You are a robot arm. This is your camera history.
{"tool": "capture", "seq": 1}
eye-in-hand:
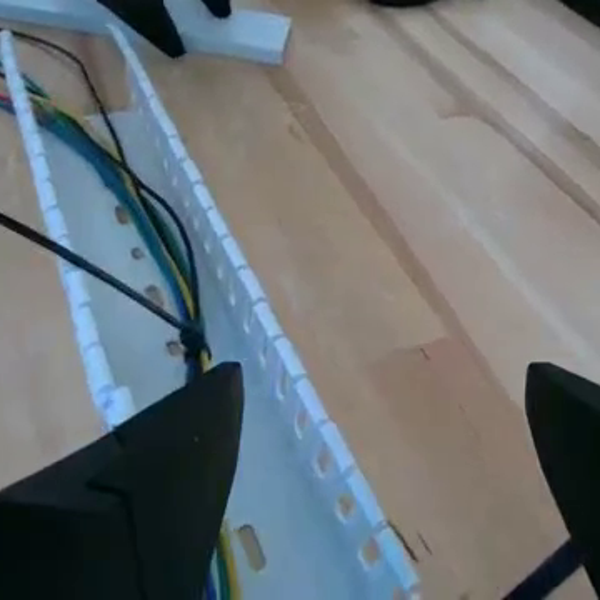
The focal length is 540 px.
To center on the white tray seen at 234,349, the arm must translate left.
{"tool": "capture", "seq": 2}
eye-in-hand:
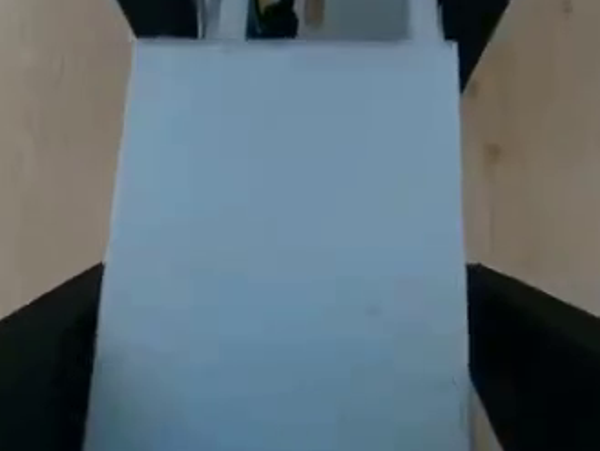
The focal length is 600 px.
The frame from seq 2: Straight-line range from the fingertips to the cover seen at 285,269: 3 cm.
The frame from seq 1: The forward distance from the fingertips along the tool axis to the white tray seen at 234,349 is 8 cm.
